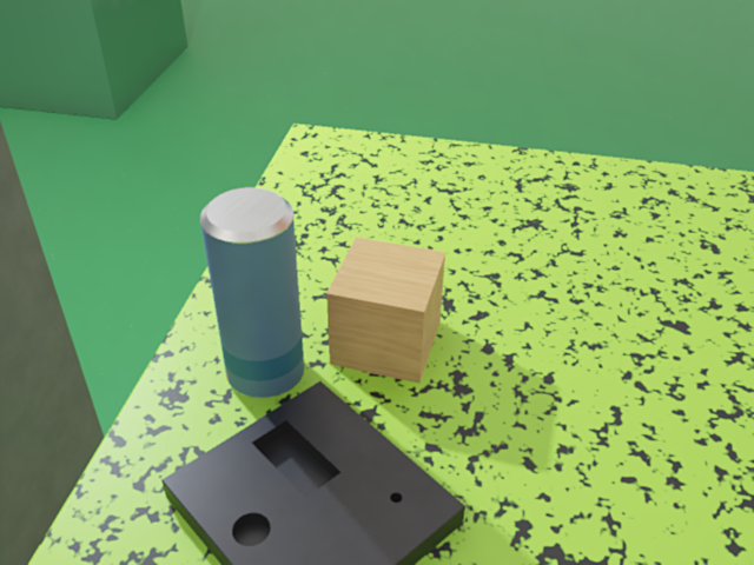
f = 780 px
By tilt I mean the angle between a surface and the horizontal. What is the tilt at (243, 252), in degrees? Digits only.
90
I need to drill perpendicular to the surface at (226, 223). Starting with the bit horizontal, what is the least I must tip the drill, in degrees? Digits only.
89
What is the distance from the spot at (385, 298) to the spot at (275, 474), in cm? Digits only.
12.8
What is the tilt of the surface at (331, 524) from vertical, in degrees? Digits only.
90
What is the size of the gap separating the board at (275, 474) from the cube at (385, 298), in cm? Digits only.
3.1
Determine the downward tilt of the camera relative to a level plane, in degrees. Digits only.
39
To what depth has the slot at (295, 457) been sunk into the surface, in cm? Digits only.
1.2
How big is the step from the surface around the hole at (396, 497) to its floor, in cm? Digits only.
0.6
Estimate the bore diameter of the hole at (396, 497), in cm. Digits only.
0.7
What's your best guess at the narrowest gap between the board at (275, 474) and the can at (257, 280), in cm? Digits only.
1.6
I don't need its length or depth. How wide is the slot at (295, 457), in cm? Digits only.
2.6
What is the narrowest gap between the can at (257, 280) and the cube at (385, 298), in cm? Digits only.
1.7
